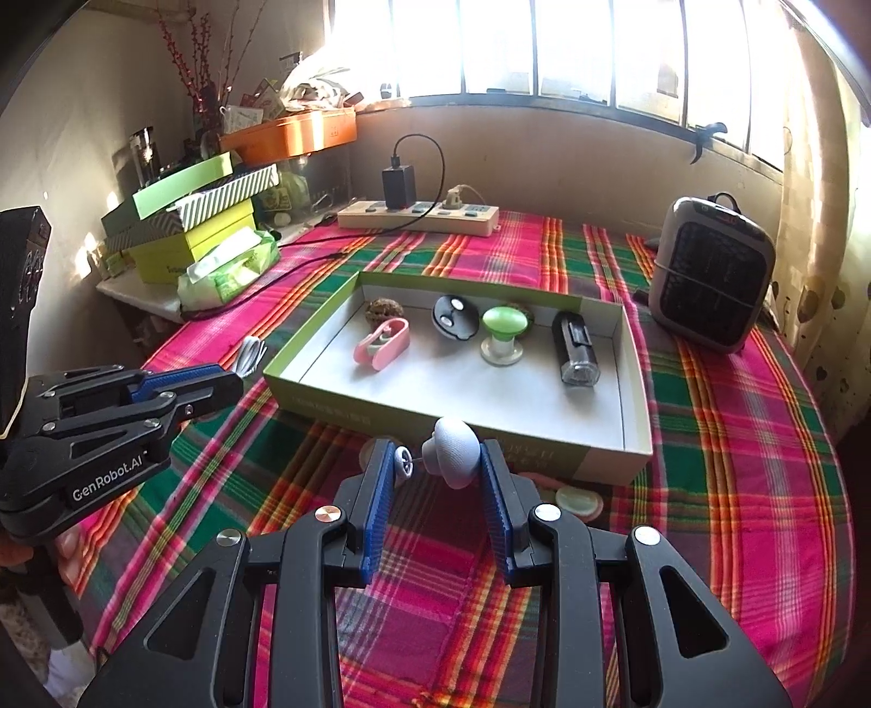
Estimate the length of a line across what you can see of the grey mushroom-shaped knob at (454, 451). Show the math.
Real size: about 2.0 cm
Endpoints: (438, 476), (470, 429)
Size in pixels = sqrt((470 - 438)^2 + (476 - 429)^2) = 57 px
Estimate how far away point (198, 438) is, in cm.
21.0
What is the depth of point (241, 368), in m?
0.170
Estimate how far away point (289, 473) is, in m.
0.190
